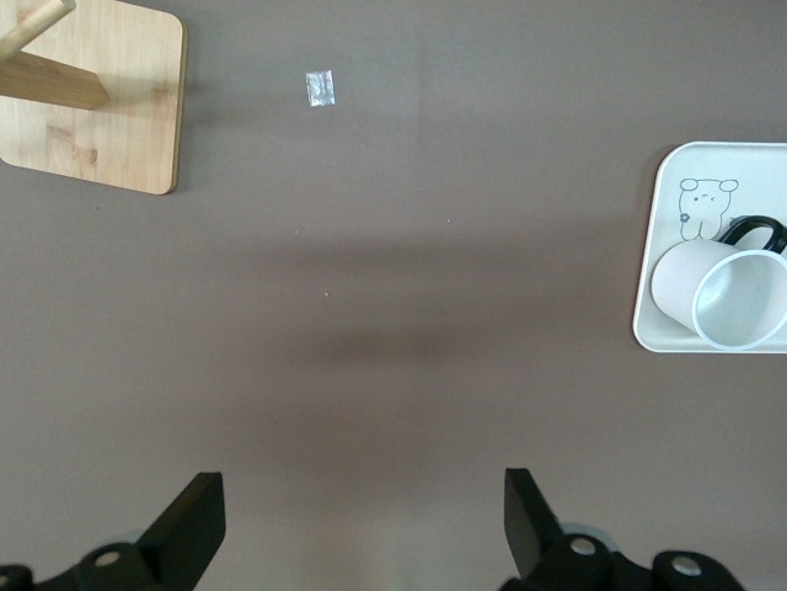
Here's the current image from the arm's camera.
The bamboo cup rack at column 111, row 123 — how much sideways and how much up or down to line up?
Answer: left by 10.2 inches, up by 8.0 inches
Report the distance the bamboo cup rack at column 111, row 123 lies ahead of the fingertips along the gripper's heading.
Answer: 11.7 inches
